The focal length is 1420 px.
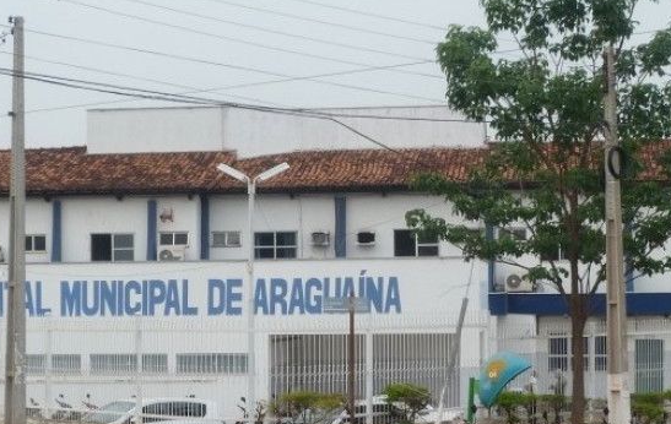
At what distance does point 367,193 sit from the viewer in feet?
137

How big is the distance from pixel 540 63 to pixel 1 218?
2459 centimetres

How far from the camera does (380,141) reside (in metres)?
45.2

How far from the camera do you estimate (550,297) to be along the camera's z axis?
39289 mm

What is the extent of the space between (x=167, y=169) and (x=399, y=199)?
733cm

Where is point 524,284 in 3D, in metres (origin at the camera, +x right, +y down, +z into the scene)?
(5.40, 2.09, 40.52)

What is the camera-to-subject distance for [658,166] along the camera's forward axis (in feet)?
78.9

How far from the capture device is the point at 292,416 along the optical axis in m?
23.0

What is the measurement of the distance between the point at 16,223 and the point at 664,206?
10264 millimetres

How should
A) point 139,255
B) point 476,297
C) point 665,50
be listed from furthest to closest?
point 139,255 > point 476,297 > point 665,50

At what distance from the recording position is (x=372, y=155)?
4407cm

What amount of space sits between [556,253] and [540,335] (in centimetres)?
270

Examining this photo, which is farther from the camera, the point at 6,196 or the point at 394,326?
the point at 6,196

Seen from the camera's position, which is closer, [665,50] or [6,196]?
[665,50]

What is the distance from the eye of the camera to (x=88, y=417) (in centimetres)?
2561

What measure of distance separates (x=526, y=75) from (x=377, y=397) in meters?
5.84

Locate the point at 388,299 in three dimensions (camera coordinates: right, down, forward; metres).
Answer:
(1.35, 2.24, 36.20)

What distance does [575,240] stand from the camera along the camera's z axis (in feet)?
74.9

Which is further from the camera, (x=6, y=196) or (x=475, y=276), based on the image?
(x=6, y=196)

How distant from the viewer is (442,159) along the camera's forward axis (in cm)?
4315

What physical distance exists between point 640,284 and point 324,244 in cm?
930

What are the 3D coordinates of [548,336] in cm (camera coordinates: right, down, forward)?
(380, 222, 2521)

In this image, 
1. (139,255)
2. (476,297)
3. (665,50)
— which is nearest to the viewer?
(665,50)
